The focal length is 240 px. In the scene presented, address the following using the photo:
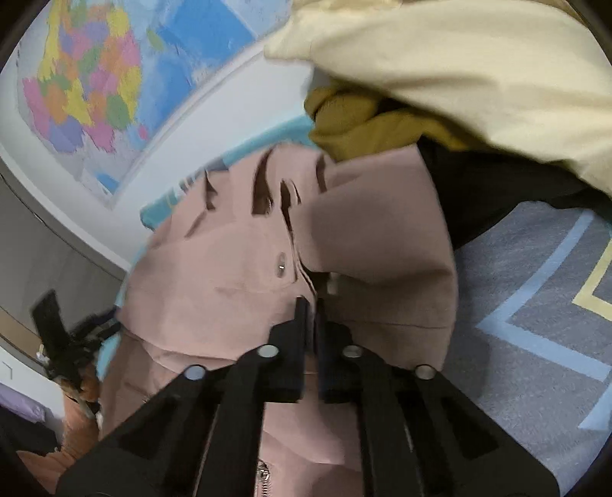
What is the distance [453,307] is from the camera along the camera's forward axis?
7.9 centimetres

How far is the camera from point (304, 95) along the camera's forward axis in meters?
0.222

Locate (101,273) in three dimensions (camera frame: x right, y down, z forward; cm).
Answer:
(-126.3, 15.9, 106.3)

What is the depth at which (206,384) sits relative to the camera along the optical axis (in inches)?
2.39

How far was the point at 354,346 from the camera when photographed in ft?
0.257

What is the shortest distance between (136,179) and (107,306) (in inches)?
45.89

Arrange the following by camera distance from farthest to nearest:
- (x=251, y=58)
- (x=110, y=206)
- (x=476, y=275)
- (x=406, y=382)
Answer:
(x=110, y=206), (x=251, y=58), (x=476, y=275), (x=406, y=382)

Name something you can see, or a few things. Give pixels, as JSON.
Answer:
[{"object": "cream garment", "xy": [459, 69]}, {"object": "snap button", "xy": [282, 263]}]

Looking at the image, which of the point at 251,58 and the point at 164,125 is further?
the point at 164,125

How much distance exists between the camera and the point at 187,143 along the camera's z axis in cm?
31.7

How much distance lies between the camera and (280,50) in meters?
0.114

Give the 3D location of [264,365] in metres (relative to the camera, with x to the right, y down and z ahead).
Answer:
(-0.013, 0.038, 0.069)

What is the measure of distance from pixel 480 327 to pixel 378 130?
12.0 centimetres

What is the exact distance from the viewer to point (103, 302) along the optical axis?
41.02 inches

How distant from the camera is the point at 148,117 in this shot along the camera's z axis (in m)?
0.277

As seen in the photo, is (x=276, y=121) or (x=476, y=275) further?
(x=276, y=121)

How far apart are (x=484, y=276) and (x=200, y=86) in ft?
1.129
